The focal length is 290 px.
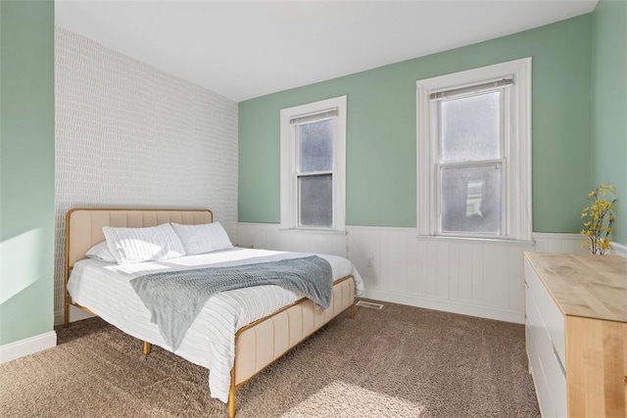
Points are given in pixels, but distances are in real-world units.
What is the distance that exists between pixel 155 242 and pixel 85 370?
113 cm

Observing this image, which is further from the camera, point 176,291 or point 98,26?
point 98,26

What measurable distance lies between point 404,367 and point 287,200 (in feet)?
8.65

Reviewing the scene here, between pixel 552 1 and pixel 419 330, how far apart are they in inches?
115

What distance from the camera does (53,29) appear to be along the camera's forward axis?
2246mm

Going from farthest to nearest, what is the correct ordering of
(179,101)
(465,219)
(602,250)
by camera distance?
(179,101) → (465,219) → (602,250)

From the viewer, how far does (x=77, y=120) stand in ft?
9.08

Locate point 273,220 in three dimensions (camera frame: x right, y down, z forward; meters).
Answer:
(-0.58, 0.17, 4.19)

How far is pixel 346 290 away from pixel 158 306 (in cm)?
155

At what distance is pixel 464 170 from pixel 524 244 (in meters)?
0.89

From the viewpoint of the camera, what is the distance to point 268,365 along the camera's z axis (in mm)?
1854

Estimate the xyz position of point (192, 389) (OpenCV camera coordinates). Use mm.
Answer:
(-722, 1076, 1707)

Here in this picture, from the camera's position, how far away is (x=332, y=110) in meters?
3.70

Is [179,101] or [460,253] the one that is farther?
[179,101]

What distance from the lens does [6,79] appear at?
2.04m

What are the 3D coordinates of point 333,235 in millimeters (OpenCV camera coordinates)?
(257, 339, 3666)

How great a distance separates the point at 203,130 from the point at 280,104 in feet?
3.75

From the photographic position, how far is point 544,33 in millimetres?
2598

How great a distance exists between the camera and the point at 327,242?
3709 mm

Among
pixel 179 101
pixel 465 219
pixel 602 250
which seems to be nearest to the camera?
pixel 602 250

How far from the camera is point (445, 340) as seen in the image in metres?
2.36

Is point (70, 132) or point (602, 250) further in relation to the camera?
point (70, 132)

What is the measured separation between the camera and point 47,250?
2234mm
